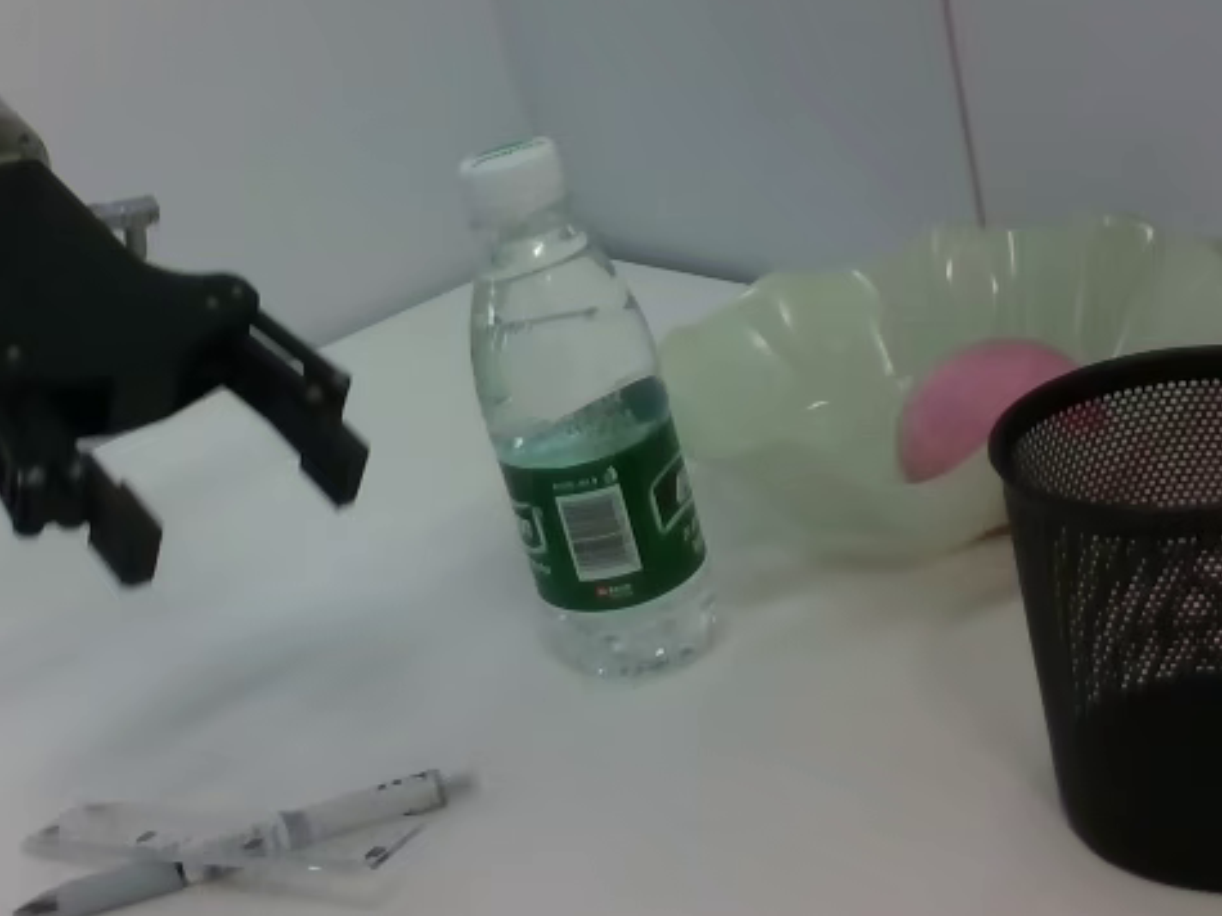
**If you rotated the image a full 360 degrees, which side of the white pen seen at (160, 870) would the bottle seen at (572, 394) be on, right or left?**
right

**As the camera sees it, on which side, left or right, is the white pen seen at (160, 870) free to be touched without a sideways swipe also catching the bottle seen at (572, 394)?**
left

**Cropping slivers off the image's lower edge, which object is lost sooner, the bottle seen at (572, 394) or the white pen seen at (160, 870)?**
the white pen

